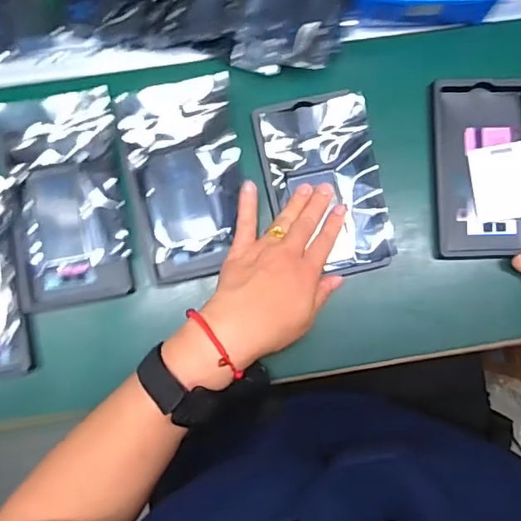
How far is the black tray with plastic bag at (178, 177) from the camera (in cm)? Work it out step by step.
Opposite edges: (169, 83), (208, 276)
Actual size: about 17.3 cm
Size in pixels = sqrt((208 - 169)^2 + (276 - 83)^2) = 197 px
Focal length: about 520 px
Distance = focal length * actual size / size in pixels = 520 * 17.3 / 197 = 45.7 cm
